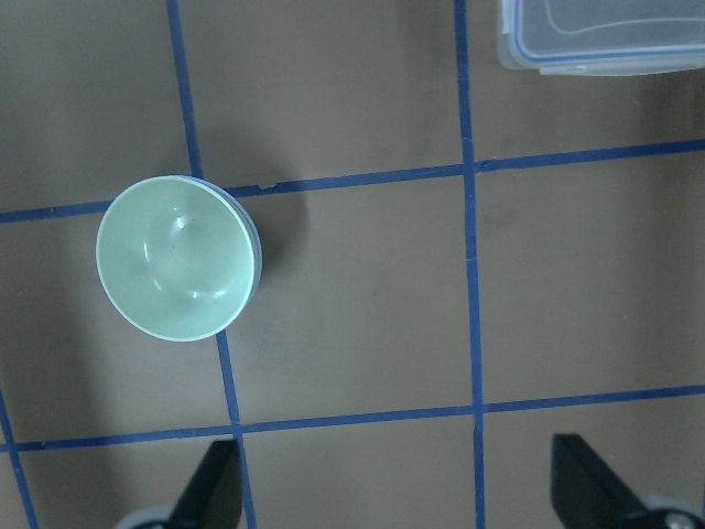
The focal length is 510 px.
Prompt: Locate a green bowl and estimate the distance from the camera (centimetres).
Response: (177, 259), 47.5 cm

